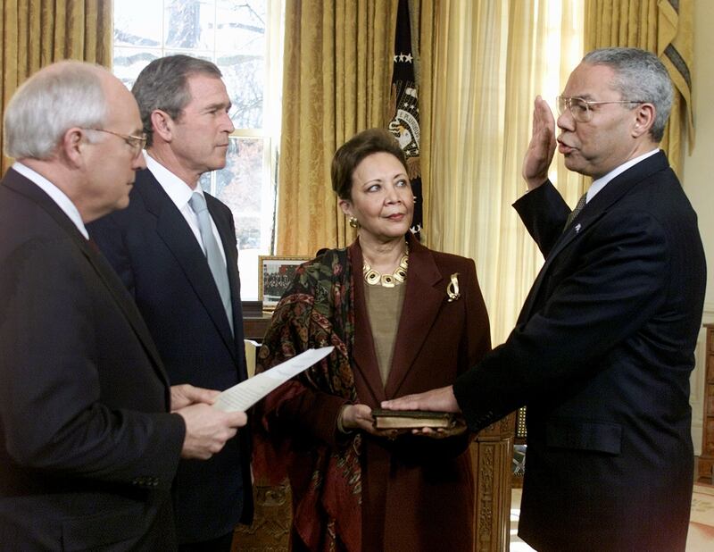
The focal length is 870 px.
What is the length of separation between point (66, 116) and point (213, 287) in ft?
2.30

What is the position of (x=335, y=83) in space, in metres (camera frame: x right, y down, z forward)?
(-0.16, -1.41, 6.40)

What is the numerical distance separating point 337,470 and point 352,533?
172mm

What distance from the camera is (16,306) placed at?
1420 mm

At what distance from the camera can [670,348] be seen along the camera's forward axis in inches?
79.3

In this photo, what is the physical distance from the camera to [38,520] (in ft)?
4.90

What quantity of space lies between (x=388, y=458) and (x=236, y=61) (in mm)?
4900

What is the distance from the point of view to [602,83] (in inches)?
85.7

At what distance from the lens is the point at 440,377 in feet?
8.05

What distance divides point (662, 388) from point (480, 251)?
174 inches

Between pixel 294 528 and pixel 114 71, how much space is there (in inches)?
194

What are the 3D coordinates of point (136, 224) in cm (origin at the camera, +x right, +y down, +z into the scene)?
(-53, -12, 210)

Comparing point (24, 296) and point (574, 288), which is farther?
point (574, 288)

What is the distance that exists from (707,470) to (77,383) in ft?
16.8

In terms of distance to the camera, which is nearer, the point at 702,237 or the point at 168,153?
the point at 168,153

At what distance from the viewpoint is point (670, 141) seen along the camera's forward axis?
240 inches

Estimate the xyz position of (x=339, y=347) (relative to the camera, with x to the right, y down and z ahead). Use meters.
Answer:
(-0.05, 0.20, 2.41)

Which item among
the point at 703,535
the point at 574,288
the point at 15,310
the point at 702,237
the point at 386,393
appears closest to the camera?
the point at 15,310

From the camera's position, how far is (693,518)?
4.93 meters

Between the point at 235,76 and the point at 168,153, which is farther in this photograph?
the point at 235,76

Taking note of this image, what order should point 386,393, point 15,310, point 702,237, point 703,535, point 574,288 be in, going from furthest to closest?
point 702,237 > point 703,535 > point 386,393 > point 574,288 > point 15,310

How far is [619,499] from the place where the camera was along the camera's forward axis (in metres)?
2.00

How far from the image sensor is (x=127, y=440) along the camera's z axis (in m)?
1.51
